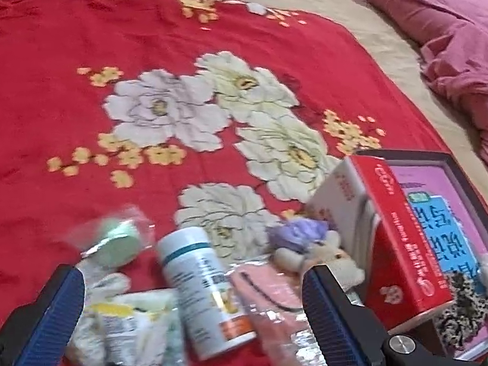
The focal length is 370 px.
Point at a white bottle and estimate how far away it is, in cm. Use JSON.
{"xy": [201, 289], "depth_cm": 28.1}
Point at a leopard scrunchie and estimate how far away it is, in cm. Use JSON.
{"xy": [463, 307], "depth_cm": 32.3}
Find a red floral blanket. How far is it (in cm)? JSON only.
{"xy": [13, 135], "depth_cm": 38.4}
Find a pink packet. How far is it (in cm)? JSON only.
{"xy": [278, 313], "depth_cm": 28.7}
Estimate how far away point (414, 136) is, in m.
0.566
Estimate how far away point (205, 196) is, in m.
0.386
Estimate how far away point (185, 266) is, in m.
0.292
